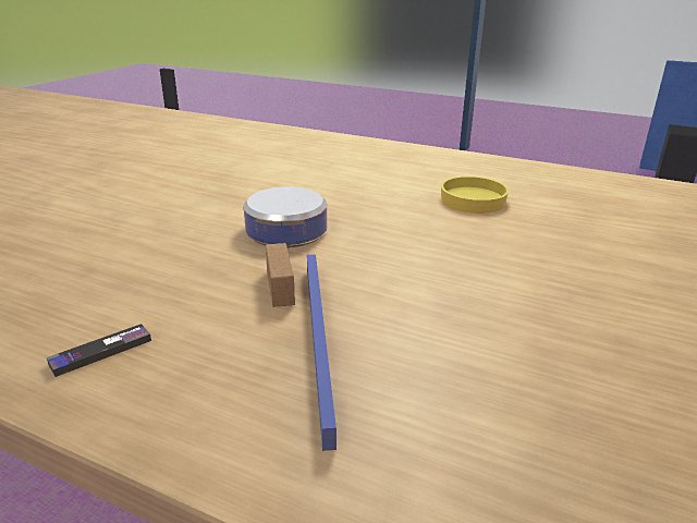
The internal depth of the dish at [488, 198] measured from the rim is 13 mm.
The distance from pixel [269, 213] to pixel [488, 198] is 272 mm.
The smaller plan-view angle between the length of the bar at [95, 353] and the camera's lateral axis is 39°.
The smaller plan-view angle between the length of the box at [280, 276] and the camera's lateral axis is 78°.
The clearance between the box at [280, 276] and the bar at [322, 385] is 12 mm.
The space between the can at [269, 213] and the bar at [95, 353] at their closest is 162 mm.
